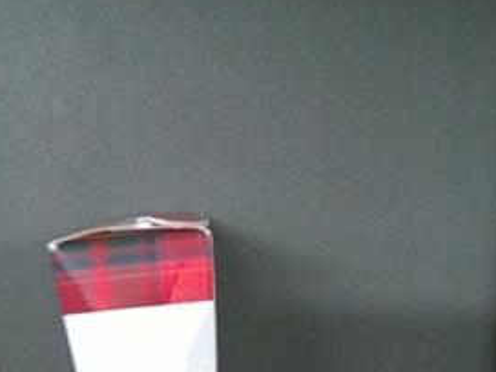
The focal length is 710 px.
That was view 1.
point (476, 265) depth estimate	10.9 inches.
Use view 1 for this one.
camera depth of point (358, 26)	11.0 inches.
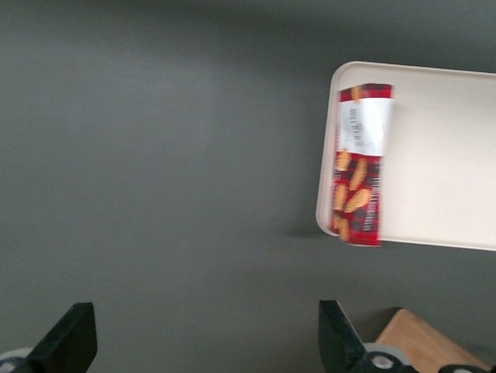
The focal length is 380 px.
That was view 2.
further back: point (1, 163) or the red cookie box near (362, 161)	Point (1, 163).
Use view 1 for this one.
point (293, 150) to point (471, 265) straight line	3.2 inches.
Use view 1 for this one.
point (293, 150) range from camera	10.9 inches.
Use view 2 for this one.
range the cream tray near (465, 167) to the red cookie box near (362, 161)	7.8 inches.
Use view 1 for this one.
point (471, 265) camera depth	10.9 inches.
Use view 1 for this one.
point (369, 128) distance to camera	10.9 inches.
